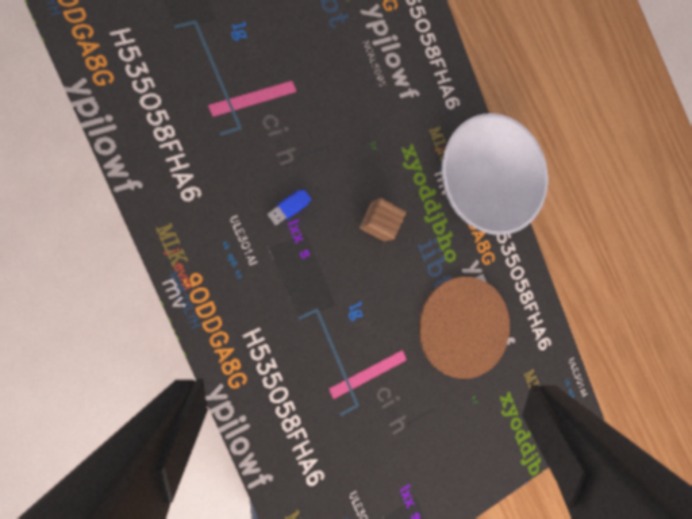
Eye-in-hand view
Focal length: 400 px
Tell me how far into the scene the coaster at pixel (464, 327) sits, measured from the camera.
Options: 8.9 inches | 16.0 inches

16.0 inches

What is the distance between the camera and the USB stick at pixel (289, 207)?
Options: 5.3 inches | 8.7 inches | 14.2 inches

14.2 inches

What depth does the camera see the bowl at pixel (495, 175) at?
Options: 5.4 inches | 16.7 inches | 3.0 inches | 9.4 inches

16.7 inches

